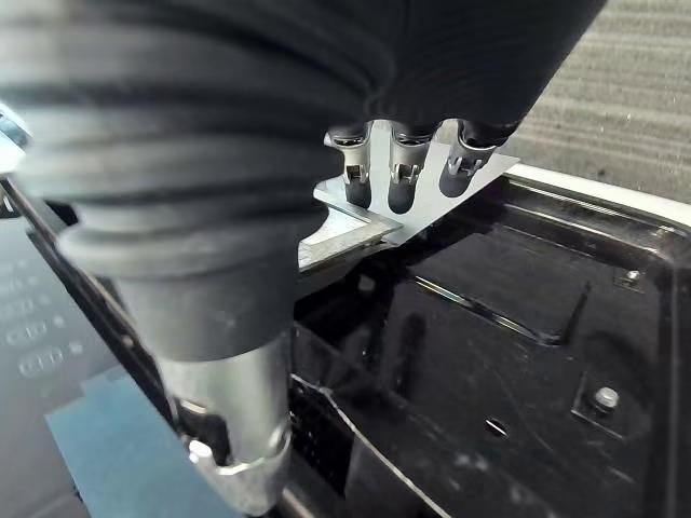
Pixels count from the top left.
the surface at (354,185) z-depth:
6.8 inches.
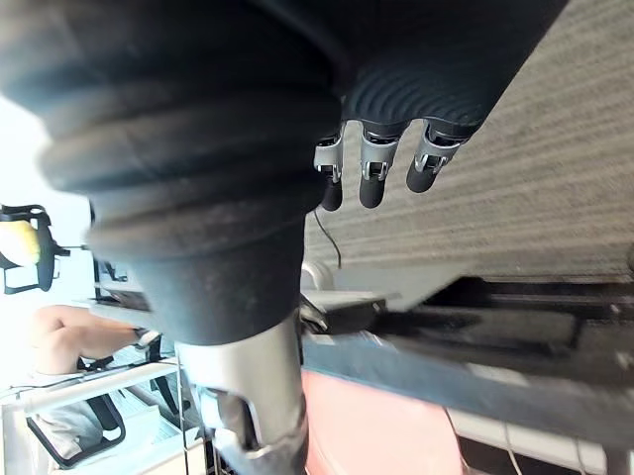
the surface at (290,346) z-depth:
2.8 inches.
